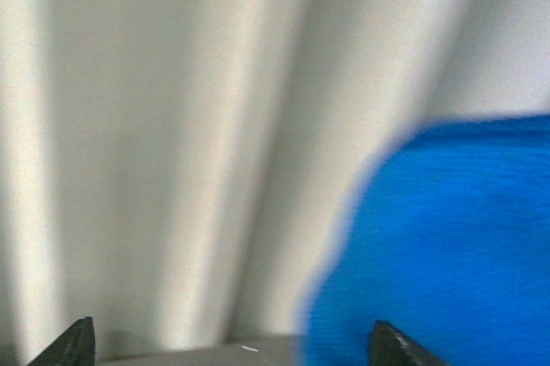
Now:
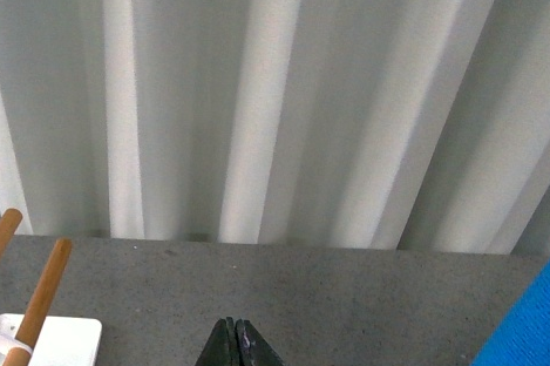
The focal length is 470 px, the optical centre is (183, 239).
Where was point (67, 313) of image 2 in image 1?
out of view
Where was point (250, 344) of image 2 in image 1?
on the gripper
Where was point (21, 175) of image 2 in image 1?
out of view
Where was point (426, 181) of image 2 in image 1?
[235, 282]
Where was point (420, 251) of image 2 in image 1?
[238, 344]
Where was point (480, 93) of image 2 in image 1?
[276, 200]
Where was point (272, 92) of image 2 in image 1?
[43, 229]
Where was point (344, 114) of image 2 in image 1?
[137, 232]
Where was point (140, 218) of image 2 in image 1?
out of view
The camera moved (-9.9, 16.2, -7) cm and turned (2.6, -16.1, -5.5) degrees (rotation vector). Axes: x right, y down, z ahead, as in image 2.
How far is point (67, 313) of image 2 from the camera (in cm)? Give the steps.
In image 1: out of view, so can't triangulate
Depth by eye ≈ 50.2 cm
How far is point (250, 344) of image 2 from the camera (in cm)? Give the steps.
In image 1: it moves with the camera, so can't triangulate
Depth by eye ≈ 8.8 cm
